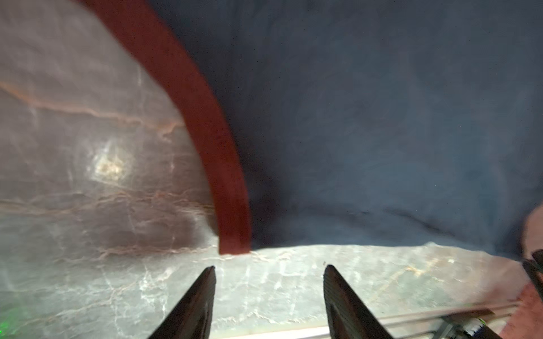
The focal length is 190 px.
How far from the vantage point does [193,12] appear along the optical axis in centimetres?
7.5

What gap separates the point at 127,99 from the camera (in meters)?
0.077

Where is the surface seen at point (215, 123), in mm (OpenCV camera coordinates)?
(-26, -20, 92)

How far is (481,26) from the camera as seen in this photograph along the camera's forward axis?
0.121 metres

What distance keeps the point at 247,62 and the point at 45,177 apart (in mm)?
94

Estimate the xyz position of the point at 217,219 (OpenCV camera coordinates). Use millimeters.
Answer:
(-29, 27, 107)

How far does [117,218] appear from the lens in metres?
0.090

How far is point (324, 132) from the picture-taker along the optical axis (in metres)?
0.112

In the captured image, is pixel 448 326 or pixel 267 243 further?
pixel 448 326

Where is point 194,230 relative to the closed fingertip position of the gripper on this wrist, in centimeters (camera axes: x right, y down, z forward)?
(-4.1, -1.9, 1.2)

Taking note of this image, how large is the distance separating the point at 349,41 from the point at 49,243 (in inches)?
6.60

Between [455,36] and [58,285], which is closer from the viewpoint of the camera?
[58,285]

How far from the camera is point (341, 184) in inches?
5.11

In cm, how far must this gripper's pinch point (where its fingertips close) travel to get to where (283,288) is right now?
6.6

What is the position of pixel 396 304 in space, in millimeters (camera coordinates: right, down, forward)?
(154, 155, 231)

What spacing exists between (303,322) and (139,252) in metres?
0.152

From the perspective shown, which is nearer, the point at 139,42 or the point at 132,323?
the point at 139,42

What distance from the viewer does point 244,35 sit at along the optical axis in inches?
3.28

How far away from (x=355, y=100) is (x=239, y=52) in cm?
6.9

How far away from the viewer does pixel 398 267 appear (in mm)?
203

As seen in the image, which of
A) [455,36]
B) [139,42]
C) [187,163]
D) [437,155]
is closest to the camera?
[139,42]

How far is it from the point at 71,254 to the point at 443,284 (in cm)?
39.8

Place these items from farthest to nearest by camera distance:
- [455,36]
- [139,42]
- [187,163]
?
[455,36] → [187,163] → [139,42]

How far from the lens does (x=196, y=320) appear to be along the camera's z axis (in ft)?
0.235

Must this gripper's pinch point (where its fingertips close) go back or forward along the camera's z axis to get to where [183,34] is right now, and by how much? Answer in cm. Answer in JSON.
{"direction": "back", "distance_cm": 1.8}

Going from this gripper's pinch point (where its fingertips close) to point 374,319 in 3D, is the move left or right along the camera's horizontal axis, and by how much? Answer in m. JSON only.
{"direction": "right", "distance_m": 0.036}

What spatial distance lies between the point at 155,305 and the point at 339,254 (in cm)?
13.4
